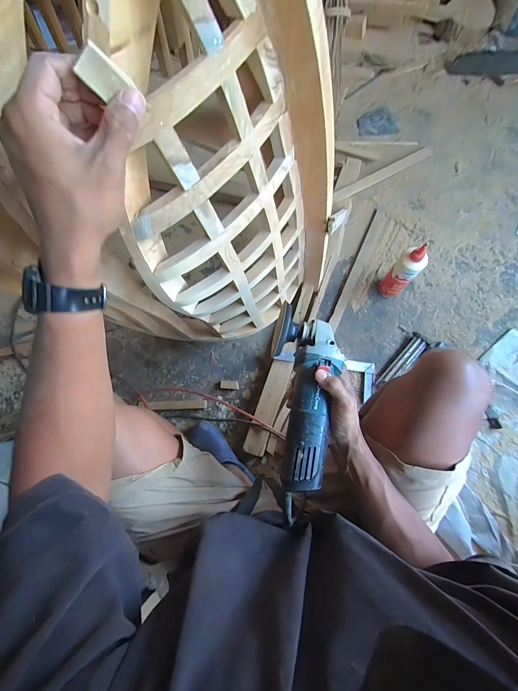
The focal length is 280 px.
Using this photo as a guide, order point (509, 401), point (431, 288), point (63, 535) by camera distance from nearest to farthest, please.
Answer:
point (63, 535), point (509, 401), point (431, 288)

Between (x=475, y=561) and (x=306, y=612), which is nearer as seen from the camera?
(x=306, y=612)

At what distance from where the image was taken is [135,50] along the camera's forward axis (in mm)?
257

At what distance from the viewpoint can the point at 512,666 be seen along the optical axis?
174 millimetres

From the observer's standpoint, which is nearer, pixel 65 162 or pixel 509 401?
pixel 65 162

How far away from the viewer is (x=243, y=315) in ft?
2.144

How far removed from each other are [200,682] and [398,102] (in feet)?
4.790

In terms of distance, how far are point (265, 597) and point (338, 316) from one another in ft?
2.354

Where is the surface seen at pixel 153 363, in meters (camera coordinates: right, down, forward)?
(-0.324, 0.056, 0.869)

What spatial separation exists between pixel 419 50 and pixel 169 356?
1408mm

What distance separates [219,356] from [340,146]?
0.866 metres

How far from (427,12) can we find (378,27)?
6.23 inches

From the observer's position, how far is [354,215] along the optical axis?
93.6 cm

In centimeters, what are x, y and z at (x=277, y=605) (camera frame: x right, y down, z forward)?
(1.6, 21.6, 23.6)

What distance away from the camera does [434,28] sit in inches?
40.70

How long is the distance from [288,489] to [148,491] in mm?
226

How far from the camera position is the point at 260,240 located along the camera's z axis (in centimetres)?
45.0

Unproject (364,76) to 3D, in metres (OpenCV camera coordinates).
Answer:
(0.388, -0.987, 1.039)

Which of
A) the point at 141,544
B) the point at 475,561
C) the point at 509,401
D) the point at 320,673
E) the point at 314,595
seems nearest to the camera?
the point at 320,673

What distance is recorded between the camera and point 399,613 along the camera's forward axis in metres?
0.217

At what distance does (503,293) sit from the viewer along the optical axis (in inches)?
32.68

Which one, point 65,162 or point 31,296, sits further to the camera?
point 31,296

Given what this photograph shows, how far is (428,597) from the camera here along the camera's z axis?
22.8cm
